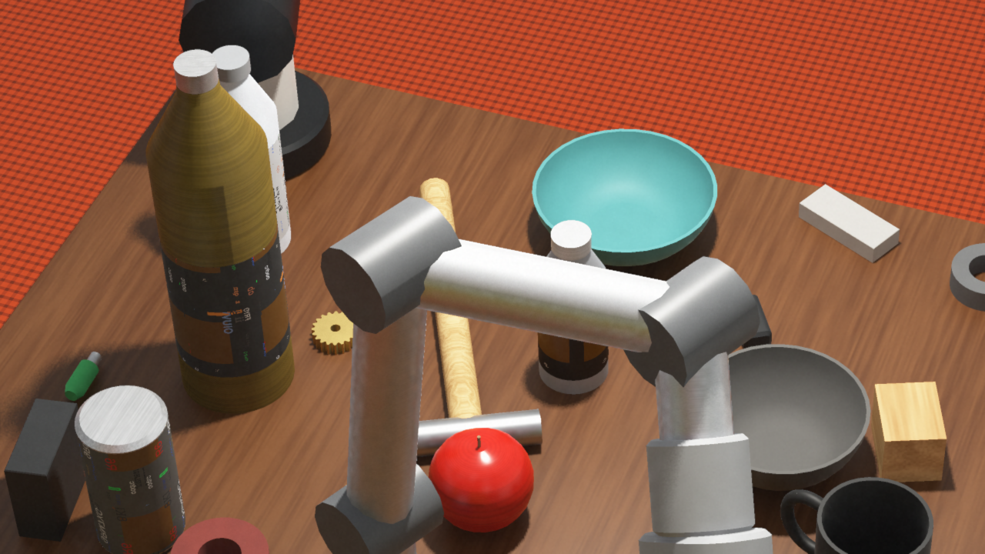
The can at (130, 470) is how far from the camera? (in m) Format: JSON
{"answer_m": 1.92}
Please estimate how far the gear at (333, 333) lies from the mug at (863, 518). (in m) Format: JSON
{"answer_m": 0.46}
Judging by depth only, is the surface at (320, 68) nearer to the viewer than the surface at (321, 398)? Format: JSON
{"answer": false}
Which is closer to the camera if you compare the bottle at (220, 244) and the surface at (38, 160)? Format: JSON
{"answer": "bottle at (220, 244)"}
